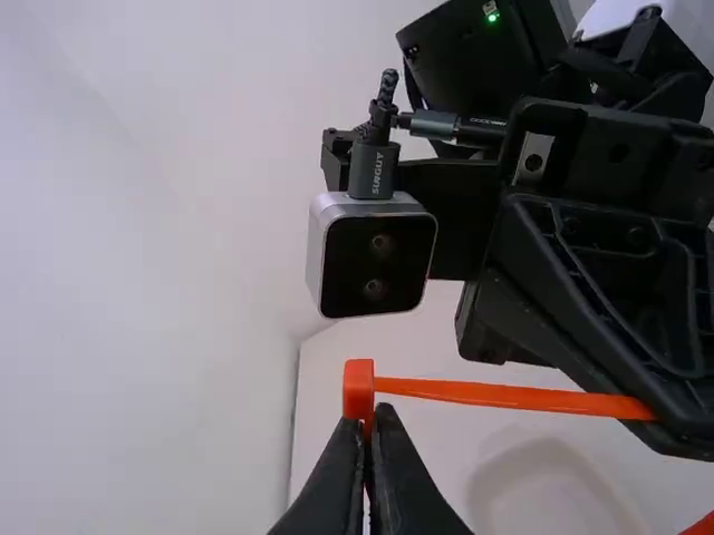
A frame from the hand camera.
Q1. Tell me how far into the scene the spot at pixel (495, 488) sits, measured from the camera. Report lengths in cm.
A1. That's 46.9 cm.

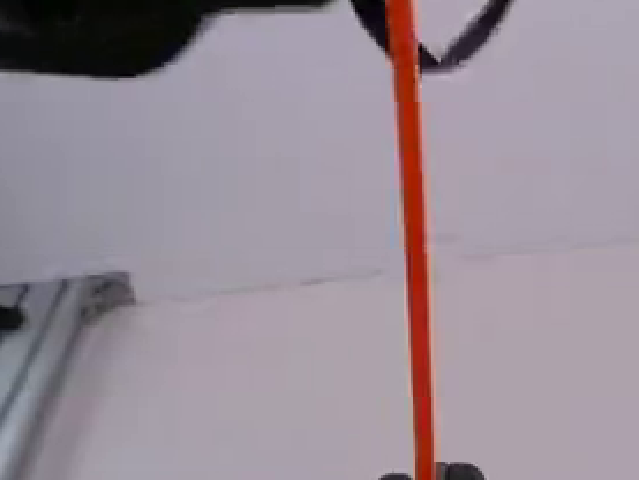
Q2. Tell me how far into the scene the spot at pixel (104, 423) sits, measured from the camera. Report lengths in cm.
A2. That's 78.0 cm.

